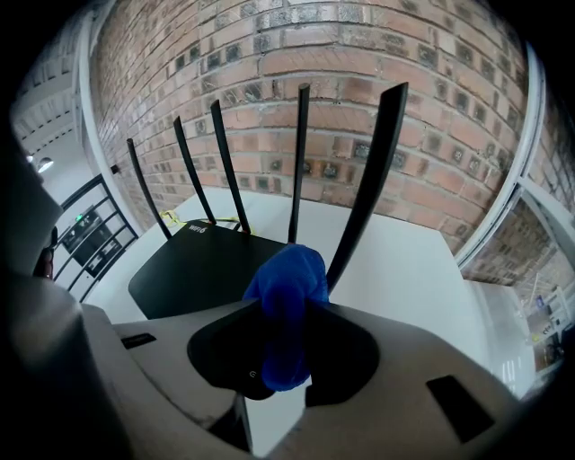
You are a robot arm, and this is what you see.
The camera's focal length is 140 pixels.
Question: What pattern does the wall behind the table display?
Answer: The wall displays a pattern of reddish bricks interspersed with darker ones.

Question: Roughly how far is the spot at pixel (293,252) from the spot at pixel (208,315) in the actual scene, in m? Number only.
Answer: 0.075

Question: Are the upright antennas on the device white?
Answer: No, the upright antennas on the device are black.

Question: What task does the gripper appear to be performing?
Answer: The gripper appears to be wiping or dusting the device with the item it holds.

